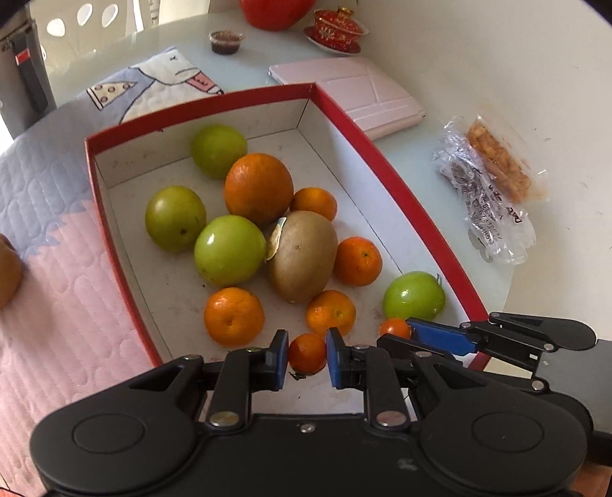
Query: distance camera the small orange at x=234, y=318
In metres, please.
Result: 0.174 m.
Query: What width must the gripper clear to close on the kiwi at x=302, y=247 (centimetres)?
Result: Maybe 4.7 cm.
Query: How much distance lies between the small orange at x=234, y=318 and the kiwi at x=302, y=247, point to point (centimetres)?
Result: Around 6.5 cm, point to point.
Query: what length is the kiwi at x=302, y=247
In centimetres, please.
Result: That's around 6.7 cm.
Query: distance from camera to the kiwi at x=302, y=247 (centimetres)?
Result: Depth: 19.2 cm.
